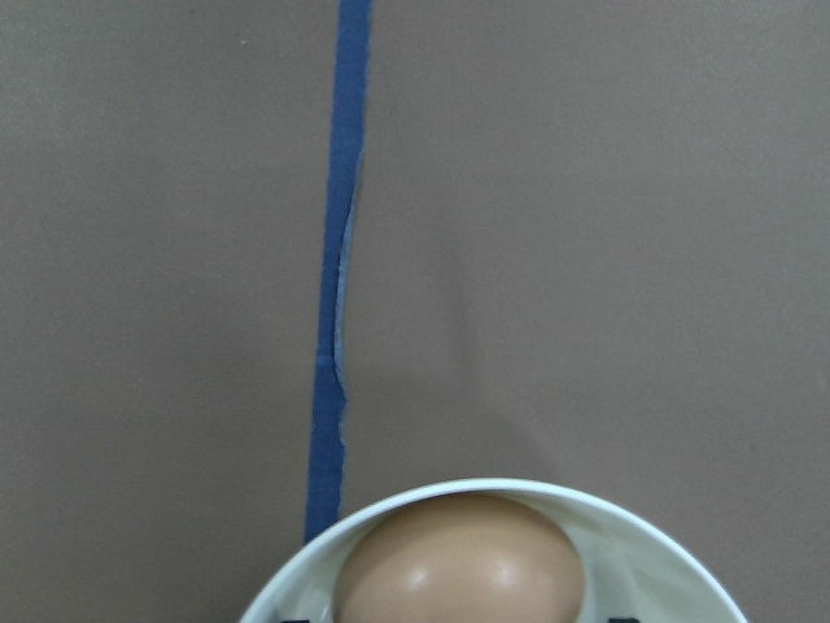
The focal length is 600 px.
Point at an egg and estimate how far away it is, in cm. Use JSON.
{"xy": [464, 557], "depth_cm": 13.7}
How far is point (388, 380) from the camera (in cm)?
17.4
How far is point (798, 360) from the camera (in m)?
0.175
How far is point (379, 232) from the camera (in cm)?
17.7
